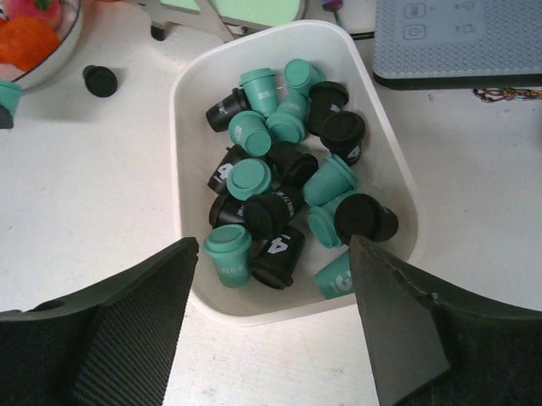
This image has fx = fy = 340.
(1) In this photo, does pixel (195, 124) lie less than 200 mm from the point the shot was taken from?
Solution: no
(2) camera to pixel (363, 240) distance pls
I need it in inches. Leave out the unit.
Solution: 5.3
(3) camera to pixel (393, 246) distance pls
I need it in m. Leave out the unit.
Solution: 0.225
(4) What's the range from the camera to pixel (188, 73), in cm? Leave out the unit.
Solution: 30.0
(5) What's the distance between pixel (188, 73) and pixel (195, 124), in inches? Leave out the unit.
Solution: 1.8
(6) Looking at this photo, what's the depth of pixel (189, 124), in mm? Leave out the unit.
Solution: 305
